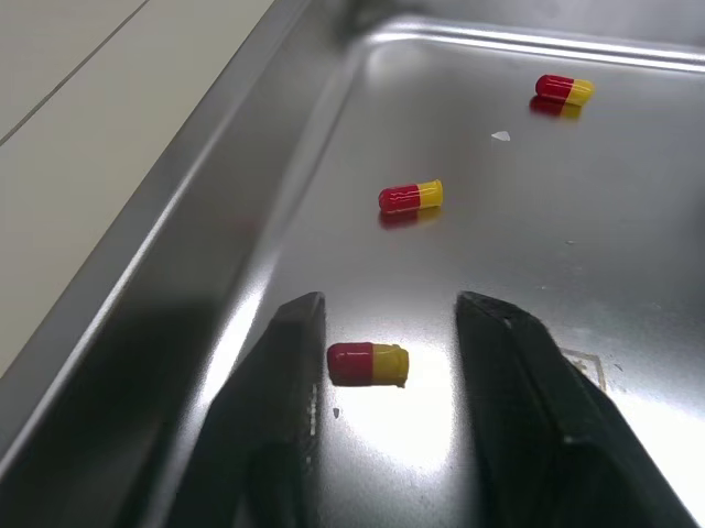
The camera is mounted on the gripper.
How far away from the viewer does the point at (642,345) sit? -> 96 millimetres
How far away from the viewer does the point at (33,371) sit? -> 73 millimetres
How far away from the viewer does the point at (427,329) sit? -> 101 millimetres
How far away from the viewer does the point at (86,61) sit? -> 168 millimetres
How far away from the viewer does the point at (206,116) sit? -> 111 millimetres
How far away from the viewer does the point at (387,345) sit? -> 96 millimetres
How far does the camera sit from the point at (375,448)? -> 87 millimetres
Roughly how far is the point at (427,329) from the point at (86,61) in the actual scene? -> 169 millimetres
